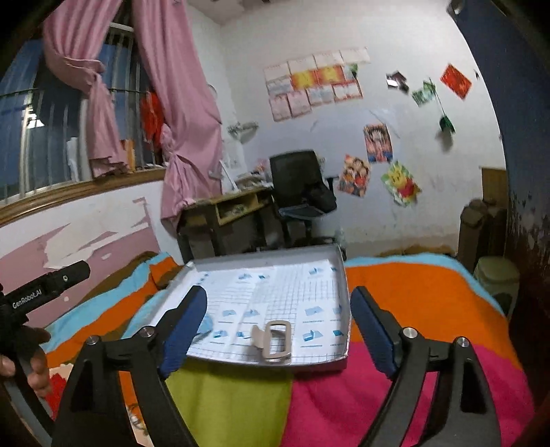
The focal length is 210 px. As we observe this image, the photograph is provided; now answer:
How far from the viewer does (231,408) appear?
0.19m

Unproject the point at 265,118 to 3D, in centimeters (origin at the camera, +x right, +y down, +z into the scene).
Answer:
(-11.3, -120.4, 200.3)

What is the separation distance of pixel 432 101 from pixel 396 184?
38.61 inches

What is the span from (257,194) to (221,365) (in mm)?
1502

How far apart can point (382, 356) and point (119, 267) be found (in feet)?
3.94

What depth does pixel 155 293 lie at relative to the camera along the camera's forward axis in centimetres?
75.0

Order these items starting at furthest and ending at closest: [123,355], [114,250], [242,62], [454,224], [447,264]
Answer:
[242,62]
[454,224]
[114,250]
[447,264]
[123,355]

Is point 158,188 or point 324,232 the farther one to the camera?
point 324,232

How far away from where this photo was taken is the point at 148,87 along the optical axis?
1.05 m

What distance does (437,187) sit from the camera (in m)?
1.55

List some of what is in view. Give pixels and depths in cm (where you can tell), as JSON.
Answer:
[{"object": "beige rectangular clip", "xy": [276, 340], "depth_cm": 24.1}, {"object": "tray", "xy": [339, 256], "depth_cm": 37.7}, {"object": "stool", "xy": [496, 279]}, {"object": "watch", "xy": [206, 325]}]

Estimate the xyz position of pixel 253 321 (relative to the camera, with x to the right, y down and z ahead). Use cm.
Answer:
(-3.5, 13.6, 30.3)

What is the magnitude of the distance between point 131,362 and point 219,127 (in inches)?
76.07

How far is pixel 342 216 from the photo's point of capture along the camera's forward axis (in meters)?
2.01

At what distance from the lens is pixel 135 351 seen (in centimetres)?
5.7

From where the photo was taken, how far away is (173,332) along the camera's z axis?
0.237 feet

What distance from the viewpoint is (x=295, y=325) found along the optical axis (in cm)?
27.8

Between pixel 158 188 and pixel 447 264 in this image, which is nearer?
pixel 447 264
